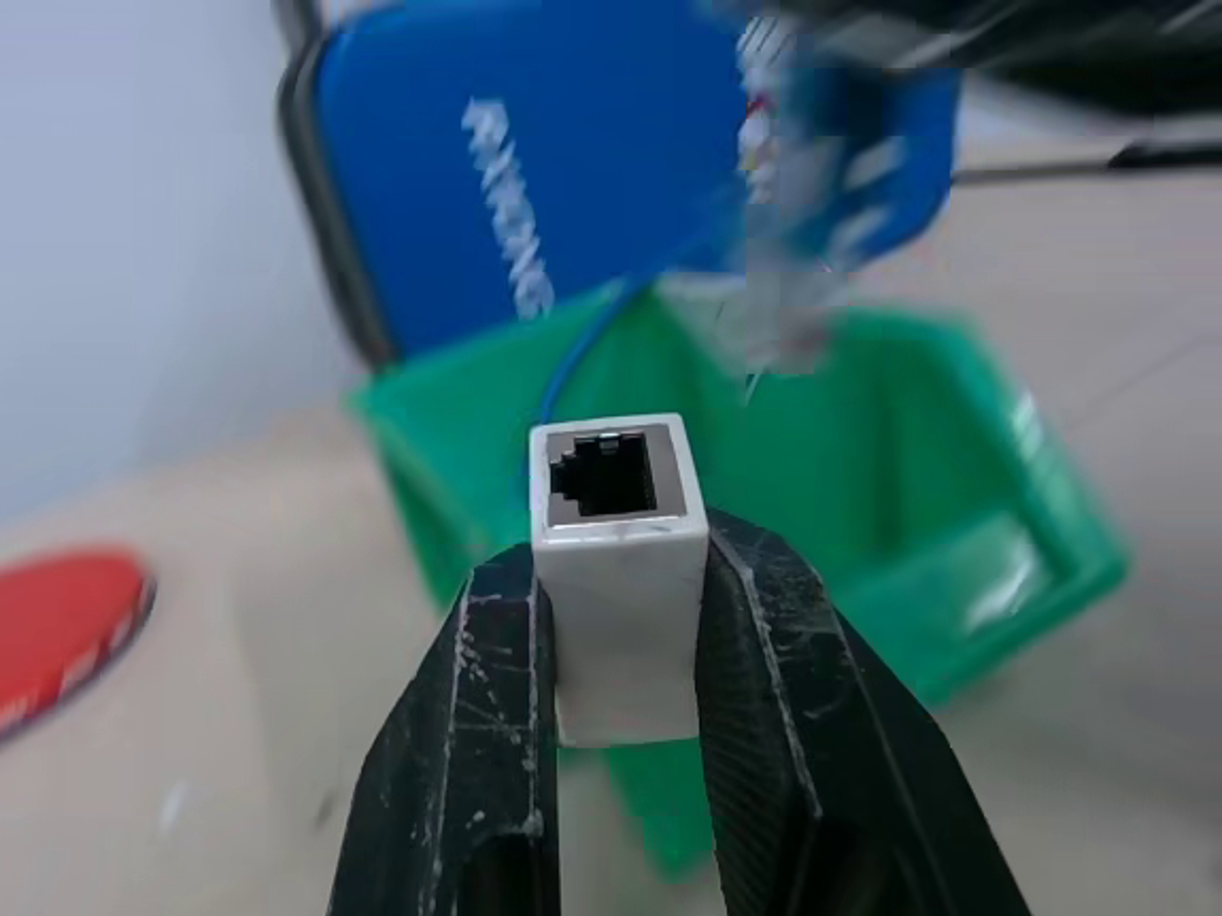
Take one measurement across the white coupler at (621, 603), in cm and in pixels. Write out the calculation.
Physical span ≈ 3.8 cm
Endpoints: (615, 417), (627, 742)
Span in pixels = √((627 - 615)² + (742 - 417)²) = 325 px
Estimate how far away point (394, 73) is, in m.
0.353
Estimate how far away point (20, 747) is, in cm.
28.6
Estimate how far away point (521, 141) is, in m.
0.381
